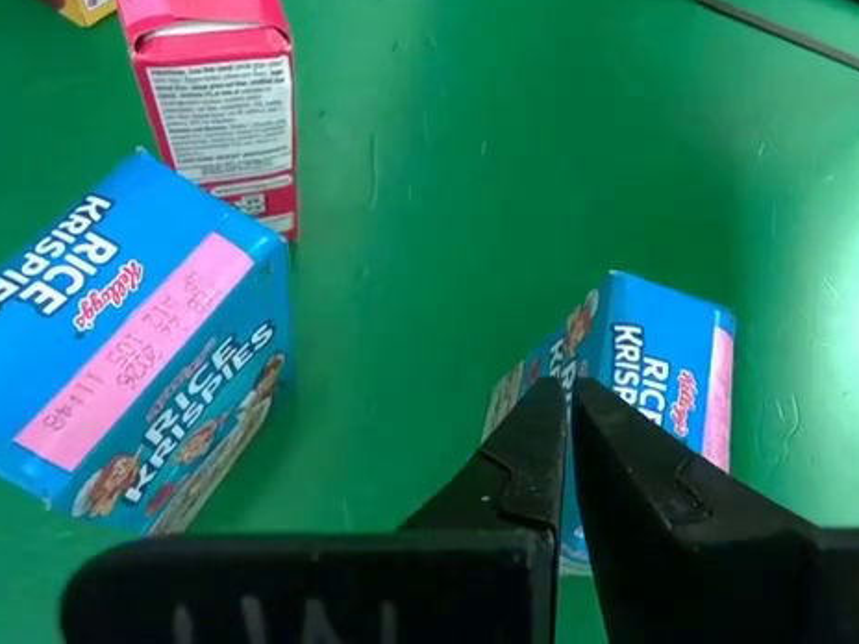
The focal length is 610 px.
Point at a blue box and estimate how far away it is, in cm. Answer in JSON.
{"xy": [112, 413], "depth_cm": 11.7}
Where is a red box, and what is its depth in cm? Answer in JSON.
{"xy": [206, 30], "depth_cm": 15.6}
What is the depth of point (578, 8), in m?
0.393
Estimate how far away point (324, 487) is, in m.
0.234
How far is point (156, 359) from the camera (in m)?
0.123
